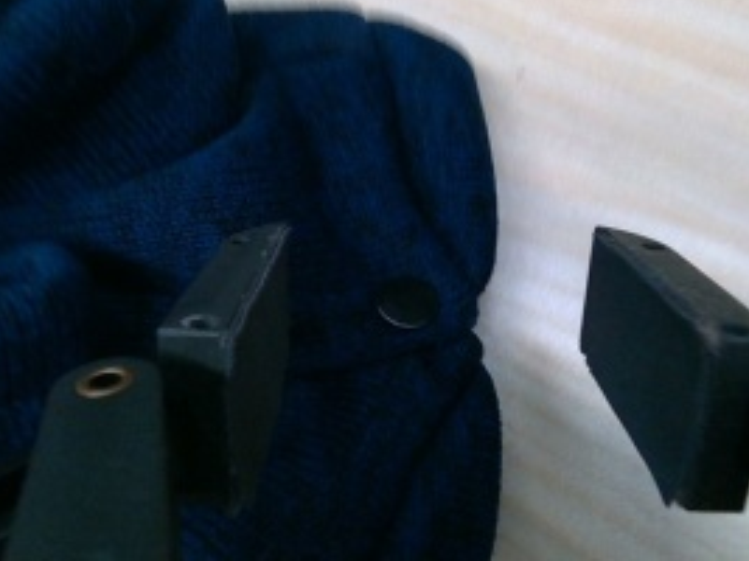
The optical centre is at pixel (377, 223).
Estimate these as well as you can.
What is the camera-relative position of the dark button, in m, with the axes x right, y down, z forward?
(0.007, 0.016, 0.127)
